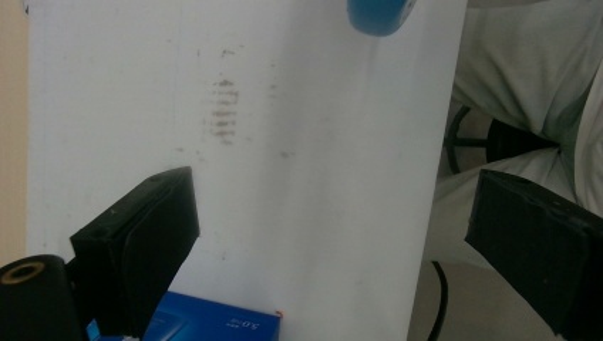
At what distance from the camera does point <272, 192> appear in metres?
0.349
What distance is point <273, 272> from the camera at in metres?
0.358
What is the distance between the camera and point <30, 127> in metres?
0.394
the camera and point <245, 23> less than 0.65 m apart? Return a boolean.
True
How far into the scene is point <342, 56>, counting from the camera in metres?
0.322
From the camera's point of view, how much farther is point <474, 311> than point <194, 286> in metres?
0.587
Please give distance of point <194, 286> from point <30, 127>. Use metres.
0.294
